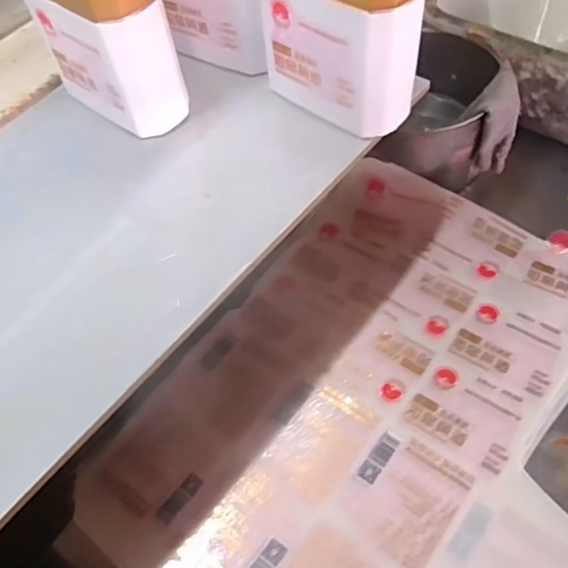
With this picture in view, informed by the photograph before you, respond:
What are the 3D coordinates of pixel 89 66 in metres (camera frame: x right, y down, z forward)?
(-0.135, -0.149, 0.389)

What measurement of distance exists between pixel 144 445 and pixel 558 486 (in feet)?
0.926

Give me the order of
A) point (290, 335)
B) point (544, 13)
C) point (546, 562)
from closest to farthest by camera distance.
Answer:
point (546, 562), point (290, 335), point (544, 13)

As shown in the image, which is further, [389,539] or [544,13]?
[544,13]

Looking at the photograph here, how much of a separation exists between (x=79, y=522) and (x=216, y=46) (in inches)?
14.18

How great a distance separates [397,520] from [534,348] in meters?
0.166

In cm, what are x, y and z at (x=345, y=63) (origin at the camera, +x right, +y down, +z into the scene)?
(3.8, -13.6, 35.7)

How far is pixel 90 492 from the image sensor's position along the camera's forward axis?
382 mm

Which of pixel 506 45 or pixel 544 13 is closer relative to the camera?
pixel 506 45

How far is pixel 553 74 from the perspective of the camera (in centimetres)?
48.1

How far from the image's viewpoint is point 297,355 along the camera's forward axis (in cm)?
43.8

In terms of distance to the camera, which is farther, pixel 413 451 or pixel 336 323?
pixel 336 323

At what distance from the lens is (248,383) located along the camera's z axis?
0.430 meters

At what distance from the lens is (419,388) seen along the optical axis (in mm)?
413

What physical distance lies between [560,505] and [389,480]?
0.106 metres

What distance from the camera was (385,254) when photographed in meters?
0.479

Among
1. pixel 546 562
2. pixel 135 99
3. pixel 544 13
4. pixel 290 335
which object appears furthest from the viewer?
pixel 544 13

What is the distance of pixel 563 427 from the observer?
389mm

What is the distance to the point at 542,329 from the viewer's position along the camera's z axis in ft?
1.411

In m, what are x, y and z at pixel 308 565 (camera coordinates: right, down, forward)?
(0.015, 0.181, 0.350)

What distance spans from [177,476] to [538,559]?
0.787 ft

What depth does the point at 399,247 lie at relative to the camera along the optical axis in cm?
48.2

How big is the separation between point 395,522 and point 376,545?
0.78 inches
